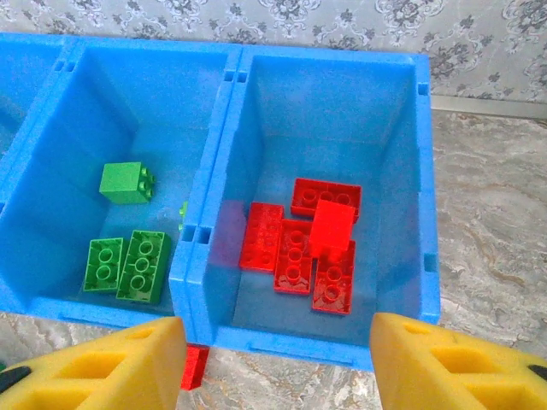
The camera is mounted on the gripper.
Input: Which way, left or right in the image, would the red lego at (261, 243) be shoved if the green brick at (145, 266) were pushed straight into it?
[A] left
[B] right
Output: B
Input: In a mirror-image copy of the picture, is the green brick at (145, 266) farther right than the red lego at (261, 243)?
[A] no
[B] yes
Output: B
